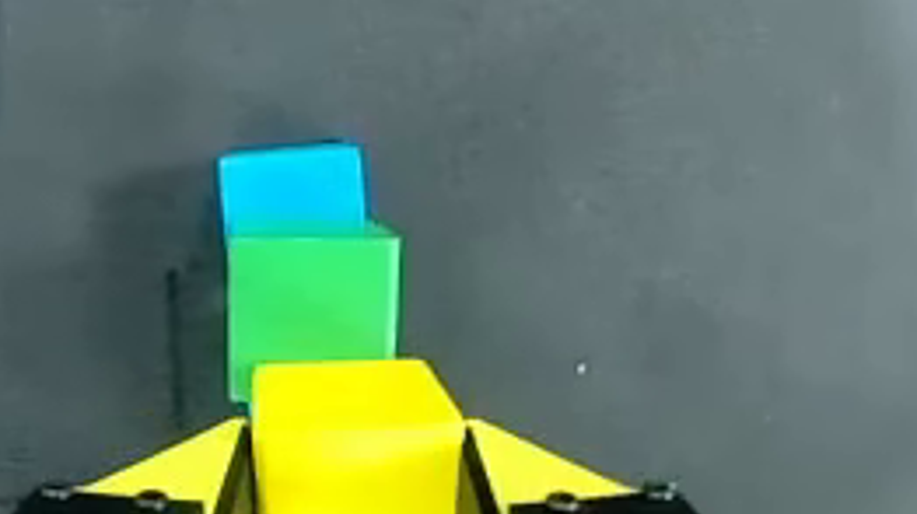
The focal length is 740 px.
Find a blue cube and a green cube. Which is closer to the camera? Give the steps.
Blue cube: at (309, 187), depth ~ 15.5 cm
Green cube: at (316, 291), depth ~ 12.7 cm
Compare the depths: 12.7 < 15.5
Closer: green cube
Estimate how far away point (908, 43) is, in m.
0.21
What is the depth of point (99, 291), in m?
0.18
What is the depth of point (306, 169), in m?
0.16
